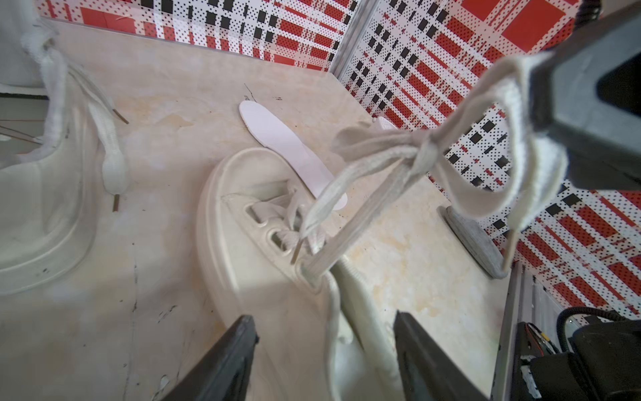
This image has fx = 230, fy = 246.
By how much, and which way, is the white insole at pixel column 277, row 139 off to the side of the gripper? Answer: left 7.7 cm
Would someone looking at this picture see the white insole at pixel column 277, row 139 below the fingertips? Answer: no
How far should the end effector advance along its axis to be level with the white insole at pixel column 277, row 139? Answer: 32.2 cm
